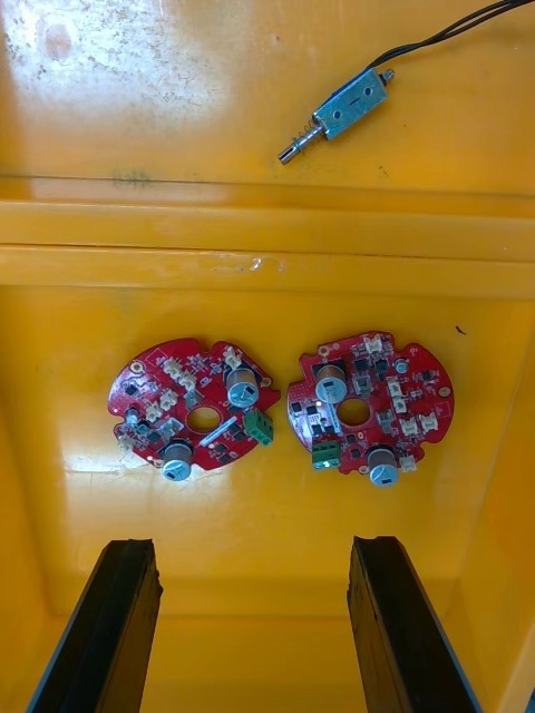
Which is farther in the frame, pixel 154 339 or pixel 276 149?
pixel 154 339

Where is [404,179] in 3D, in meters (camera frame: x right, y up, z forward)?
(0.071, 0.080, 0.209)

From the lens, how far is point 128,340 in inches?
9.41

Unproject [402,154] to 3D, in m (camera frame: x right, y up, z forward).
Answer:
(0.069, 0.090, 0.204)

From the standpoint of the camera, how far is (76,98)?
0.638 ft

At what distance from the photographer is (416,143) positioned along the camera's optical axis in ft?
0.665

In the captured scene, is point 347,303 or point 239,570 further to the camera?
point 239,570

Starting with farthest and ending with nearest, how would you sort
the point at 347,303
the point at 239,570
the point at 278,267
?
1. the point at 239,570
2. the point at 347,303
3. the point at 278,267

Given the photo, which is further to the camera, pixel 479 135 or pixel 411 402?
pixel 411 402

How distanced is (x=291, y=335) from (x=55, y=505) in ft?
0.635

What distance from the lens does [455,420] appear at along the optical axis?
262 mm

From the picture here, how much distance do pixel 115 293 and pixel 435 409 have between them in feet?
0.602

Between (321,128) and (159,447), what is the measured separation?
0.188 meters

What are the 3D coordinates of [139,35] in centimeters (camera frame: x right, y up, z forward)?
(-5.0, 13.3, 18.5)

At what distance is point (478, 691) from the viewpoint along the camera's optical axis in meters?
0.291

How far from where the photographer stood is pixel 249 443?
263mm

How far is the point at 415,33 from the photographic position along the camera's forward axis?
18.6cm

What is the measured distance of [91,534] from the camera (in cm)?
29.6

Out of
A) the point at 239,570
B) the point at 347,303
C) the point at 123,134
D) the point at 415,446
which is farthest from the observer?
the point at 239,570

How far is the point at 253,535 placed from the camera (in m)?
0.298

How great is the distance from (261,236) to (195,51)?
0.323 ft

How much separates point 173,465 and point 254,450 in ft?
0.170

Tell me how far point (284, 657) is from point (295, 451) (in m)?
0.164
